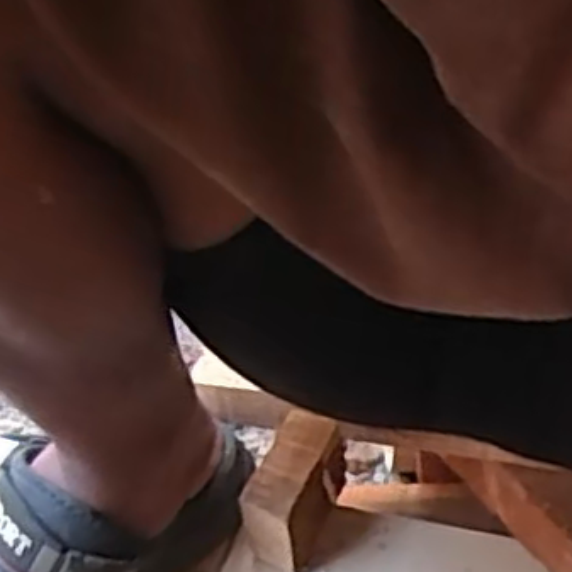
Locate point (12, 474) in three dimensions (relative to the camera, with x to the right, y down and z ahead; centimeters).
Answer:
(-14.1, 9.8, 52.9)

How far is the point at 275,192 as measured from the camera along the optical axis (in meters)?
0.249

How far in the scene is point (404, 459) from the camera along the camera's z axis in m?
0.733

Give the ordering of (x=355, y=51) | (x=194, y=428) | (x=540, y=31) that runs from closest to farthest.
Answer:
(x=540, y=31)
(x=355, y=51)
(x=194, y=428)

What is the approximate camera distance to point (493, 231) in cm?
25.4

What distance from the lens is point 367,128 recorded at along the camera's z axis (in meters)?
0.235

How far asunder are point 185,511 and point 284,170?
0.376m

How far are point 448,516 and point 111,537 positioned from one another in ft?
0.773

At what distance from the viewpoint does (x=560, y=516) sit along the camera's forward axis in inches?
21.03

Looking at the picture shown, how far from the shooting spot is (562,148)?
8.58 inches

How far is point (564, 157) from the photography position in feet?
0.723

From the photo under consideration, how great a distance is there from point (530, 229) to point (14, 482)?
1.167 ft

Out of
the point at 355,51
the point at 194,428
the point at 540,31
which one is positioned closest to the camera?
the point at 540,31

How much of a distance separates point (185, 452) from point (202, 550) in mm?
75

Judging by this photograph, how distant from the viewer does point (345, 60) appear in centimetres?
22.5

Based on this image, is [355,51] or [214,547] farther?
[214,547]

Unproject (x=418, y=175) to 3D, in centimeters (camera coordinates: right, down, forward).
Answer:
(3.2, -2.7, 24.4)

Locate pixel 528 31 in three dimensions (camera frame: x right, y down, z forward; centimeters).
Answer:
(4.8, -5.0, 19.7)

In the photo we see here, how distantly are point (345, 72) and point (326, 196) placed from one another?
35 mm

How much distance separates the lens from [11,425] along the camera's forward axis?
80.6 centimetres

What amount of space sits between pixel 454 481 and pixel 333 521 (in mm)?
108
